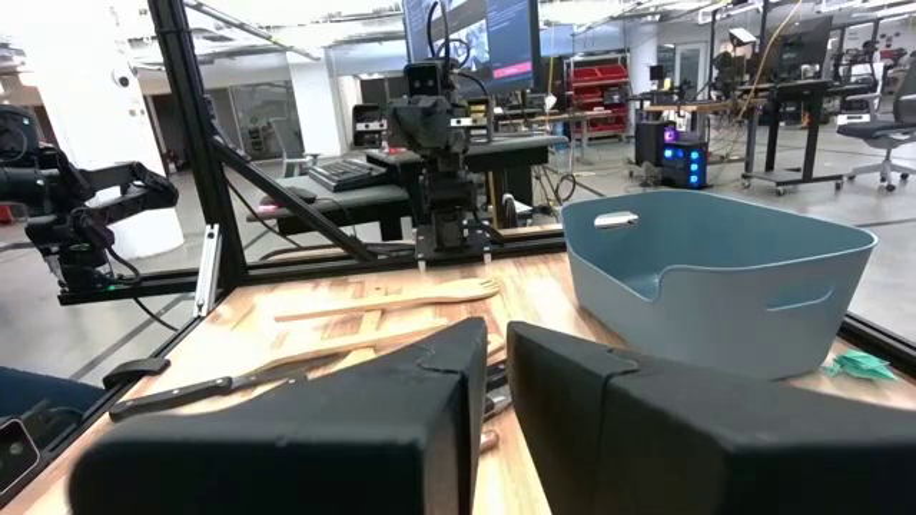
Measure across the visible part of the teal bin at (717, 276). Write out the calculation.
Real size ≈ 28.1 cm
Edge pixels: (569, 248), (845, 312)
Size in pixels = √((845 − 569)² + (312 − 248)²) = 283 px
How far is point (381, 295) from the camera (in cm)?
67.6
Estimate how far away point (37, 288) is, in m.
3.699
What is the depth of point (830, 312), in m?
0.372
